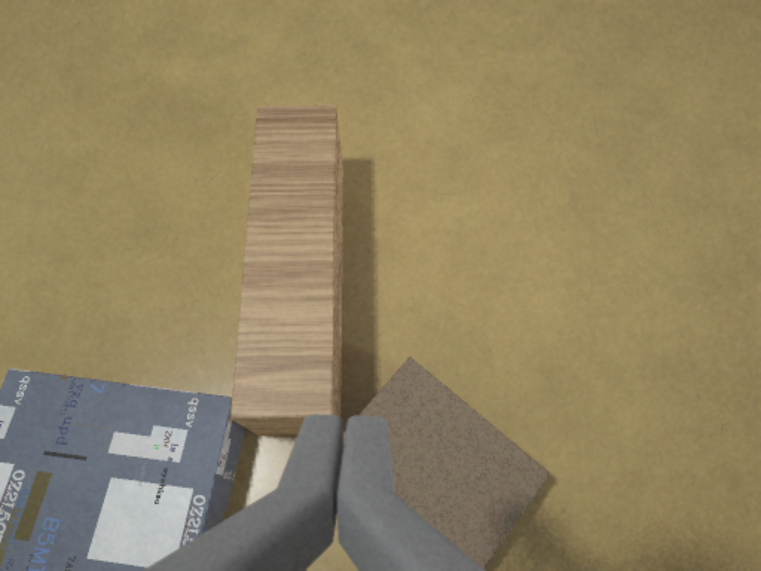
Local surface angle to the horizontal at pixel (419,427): 0 deg
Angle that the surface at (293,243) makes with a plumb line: 90 deg
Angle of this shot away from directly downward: 23 deg
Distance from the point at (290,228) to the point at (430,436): 165 mm
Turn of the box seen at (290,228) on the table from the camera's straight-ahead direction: 1 deg
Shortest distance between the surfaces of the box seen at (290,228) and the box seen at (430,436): 5 mm
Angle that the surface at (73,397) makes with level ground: 0 deg
